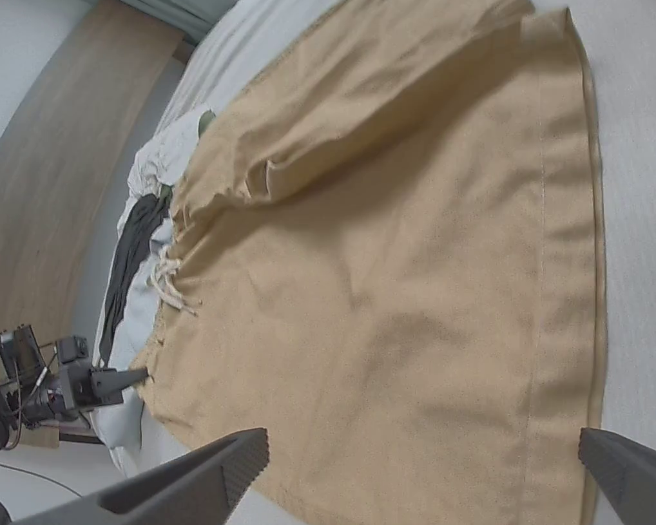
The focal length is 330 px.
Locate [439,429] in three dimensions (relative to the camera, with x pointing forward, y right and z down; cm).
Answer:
(12.1, 4.2, 6.9)

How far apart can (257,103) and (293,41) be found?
0.092m

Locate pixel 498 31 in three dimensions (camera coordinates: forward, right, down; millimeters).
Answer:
(134, 79, -120)

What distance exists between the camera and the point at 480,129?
0.456 feet

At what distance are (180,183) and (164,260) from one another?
0.110m

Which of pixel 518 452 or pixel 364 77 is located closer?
pixel 518 452

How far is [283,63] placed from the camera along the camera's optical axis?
0.382 meters

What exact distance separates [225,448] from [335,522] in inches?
4.50

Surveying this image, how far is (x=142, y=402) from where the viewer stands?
449mm

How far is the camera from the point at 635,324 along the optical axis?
7.6 centimetres

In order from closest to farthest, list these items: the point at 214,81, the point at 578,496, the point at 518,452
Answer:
the point at 578,496
the point at 518,452
the point at 214,81

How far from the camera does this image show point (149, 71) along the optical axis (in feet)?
3.719

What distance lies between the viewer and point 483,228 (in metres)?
0.128

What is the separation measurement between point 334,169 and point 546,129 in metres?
0.141

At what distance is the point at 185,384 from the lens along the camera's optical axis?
32.1 centimetres

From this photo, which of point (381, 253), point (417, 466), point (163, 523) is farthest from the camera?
point (381, 253)

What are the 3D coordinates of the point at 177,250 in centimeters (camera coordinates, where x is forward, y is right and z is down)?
(39.1, -17.7, -1.4)

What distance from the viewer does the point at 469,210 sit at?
0.135m

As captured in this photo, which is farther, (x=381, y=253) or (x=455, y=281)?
(x=381, y=253)

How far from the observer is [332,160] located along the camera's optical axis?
0.671ft

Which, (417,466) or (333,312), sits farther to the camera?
(333,312)

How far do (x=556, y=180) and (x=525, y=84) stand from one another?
0.176 ft

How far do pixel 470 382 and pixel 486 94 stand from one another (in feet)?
0.443
